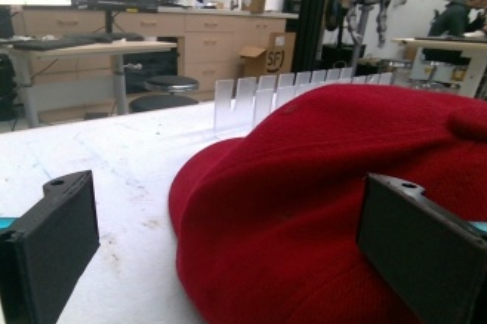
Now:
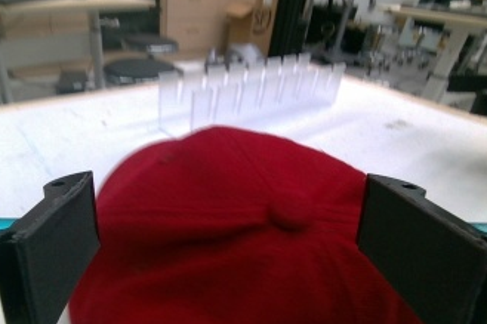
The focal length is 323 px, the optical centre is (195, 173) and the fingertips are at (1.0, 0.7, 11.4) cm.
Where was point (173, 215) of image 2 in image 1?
[328, 147]
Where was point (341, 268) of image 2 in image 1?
out of view
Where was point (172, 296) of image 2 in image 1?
[343, 231]
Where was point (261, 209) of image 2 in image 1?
[438, 128]
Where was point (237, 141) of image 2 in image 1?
[368, 88]
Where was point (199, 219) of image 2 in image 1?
[362, 147]
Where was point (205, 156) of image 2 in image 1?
[342, 97]
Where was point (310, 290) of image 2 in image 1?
out of view
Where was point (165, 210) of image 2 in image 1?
[315, 145]
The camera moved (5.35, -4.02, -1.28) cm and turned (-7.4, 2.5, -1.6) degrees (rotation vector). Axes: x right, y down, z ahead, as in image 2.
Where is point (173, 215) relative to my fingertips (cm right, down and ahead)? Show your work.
In image 1: (328, 147)
Lens distortion: small
With the camera's turn undone = (328, 147) rotated by (7.4, -2.5, 1.6) degrees = (315, 109)
Parallax in x = 315 − 173 = 142 px
Pixels from centre = 315 − 195 = 120 px
Depth = (focal length × move right − pixels from centre × move ahead) / parallax = (323 × 5.35 − 120 × (-1.28)) / 142 = (1728.05 − (-153.6)) / 142 = 1881.65 / 142 = 13.3 cm
Right of the camera = (x − centre x) × depth / focal length = (173 − 195) × 13.3 / 323 = -0.9 cm
Down from the camera = (y − centre y) × depth / focal length = (215 − 173) × 13.3 / 323 = 1.7 cm
From the fingertips = (right, down, depth) − fingertips = (-0.9, 1.7, 13.3) − (1.0, 0.7, 11.4) = (-1.9, 1.0, 1.9) cm
Between the fingers? maybe
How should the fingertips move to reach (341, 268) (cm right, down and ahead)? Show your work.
In image 1: out of view, so can't triangulate
Estimated depth ≈ 11.0 cm
Right of the camera = (x − centre x) × depth / focal length = (341 − 195) × 11.0 / 323 = 5.0 cm
Down from the camera = (y − centre y) × depth / focal length = (268 − 173) × 11.0 / 323 = 3.2 cm
From the fingertips = (right, down, depth) − fingertips = (5.0, 3.2, 11.0) − (1.0, 0.7, 11.4) = (4.0, 2.5, -0.4) cm
Between the fingers? no
